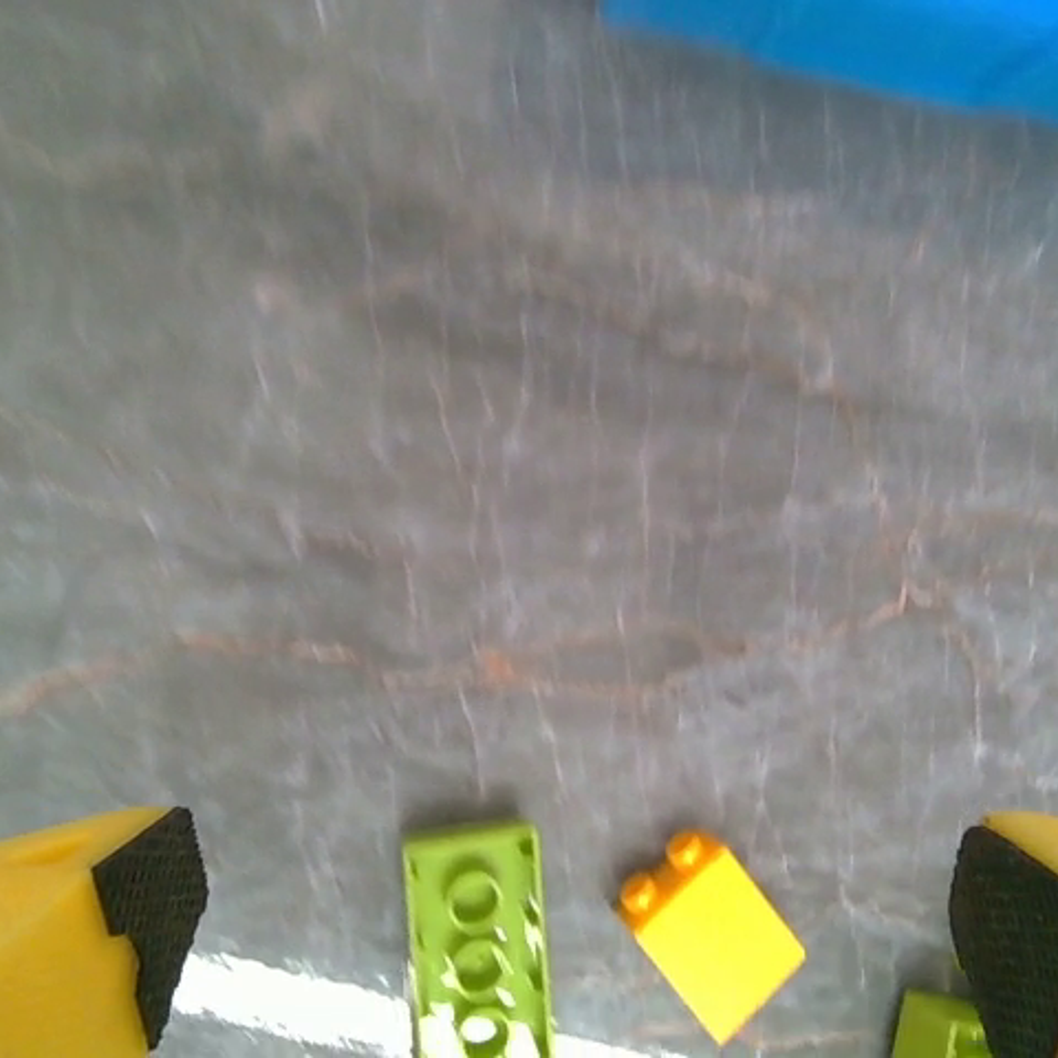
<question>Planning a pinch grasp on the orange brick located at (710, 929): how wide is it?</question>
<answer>43 mm</answer>
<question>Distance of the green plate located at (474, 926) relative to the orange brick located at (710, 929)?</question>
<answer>60 mm</answer>
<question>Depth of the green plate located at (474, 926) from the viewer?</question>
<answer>202 mm</answer>
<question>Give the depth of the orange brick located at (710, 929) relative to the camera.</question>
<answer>216 mm</answer>
